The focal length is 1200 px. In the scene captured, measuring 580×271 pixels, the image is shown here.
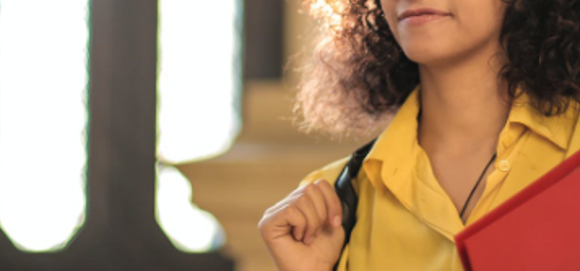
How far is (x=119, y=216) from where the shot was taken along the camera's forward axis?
7.01 meters

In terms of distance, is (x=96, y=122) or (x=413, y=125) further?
(x=96, y=122)

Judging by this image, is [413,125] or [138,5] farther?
[138,5]

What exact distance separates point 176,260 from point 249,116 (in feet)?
12.1

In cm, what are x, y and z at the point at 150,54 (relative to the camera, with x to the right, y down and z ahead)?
(-81, -47, 708)

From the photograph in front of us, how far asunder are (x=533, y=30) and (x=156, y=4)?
563 centimetres

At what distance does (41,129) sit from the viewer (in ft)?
22.4

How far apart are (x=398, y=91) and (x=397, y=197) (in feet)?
1.00

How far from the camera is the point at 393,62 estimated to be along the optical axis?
1.84 m

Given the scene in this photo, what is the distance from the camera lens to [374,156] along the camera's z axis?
1613mm

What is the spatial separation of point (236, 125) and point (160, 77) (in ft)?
2.03

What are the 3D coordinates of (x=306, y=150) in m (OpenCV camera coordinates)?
(0.05, 0.04, 3.30)

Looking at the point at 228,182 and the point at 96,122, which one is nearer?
the point at 228,182

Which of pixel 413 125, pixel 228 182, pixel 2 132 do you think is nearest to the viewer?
pixel 413 125

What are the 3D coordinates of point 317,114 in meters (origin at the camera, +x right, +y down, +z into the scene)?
(0.05, -0.03, 1.97)

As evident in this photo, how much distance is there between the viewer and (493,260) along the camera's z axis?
1.17 m

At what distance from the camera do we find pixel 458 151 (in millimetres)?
1614

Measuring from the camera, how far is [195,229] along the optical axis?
7319 mm

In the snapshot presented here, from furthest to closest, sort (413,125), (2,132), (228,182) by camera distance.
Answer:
(2,132)
(228,182)
(413,125)

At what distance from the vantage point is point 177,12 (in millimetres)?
7287

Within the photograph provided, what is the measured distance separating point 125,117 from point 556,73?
564cm

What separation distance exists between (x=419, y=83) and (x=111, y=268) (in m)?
5.37

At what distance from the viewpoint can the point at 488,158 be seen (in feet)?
5.21
